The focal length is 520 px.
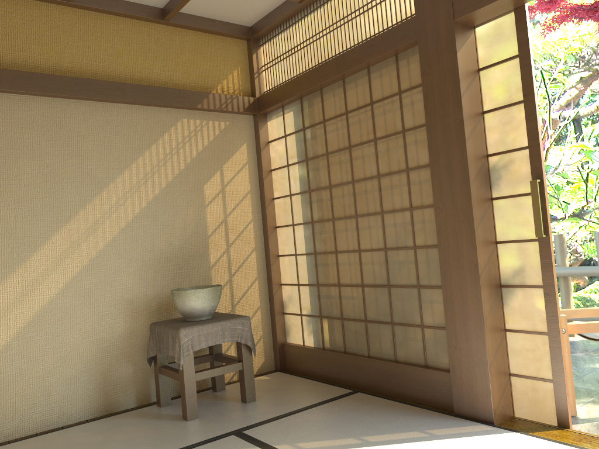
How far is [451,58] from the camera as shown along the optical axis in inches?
114

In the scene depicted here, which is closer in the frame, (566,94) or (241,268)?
(241,268)

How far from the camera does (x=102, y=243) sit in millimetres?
3709

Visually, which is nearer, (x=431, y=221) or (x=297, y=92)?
(x=431, y=221)

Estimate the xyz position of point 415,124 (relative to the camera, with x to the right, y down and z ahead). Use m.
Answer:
(0.72, -0.63, 3.25)

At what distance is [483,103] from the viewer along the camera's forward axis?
2988 mm

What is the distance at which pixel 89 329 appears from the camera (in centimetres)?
361

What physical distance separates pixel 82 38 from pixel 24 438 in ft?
8.98

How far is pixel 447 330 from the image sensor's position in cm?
302

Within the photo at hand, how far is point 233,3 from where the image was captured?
4.08 m

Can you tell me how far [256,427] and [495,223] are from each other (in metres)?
1.84

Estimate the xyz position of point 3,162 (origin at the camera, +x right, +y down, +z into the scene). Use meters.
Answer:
(-1.93, -0.40, 3.37)

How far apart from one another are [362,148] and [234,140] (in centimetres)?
129

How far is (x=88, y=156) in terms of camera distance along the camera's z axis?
12.1ft

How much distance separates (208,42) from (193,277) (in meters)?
1.97

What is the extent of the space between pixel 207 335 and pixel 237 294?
93cm

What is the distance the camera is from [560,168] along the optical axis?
26.4 feet

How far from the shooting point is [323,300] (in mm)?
4062

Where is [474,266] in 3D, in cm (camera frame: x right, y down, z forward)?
(96, 23, 286)

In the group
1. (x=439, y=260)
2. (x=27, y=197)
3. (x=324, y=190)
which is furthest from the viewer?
(x=324, y=190)

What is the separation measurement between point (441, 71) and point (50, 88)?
2561 mm

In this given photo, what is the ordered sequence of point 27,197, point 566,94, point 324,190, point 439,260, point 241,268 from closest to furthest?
point 439,260 < point 27,197 < point 324,190 < point 241,268 < point 566,94

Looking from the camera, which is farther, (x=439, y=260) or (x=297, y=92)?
(x=297, y=92)
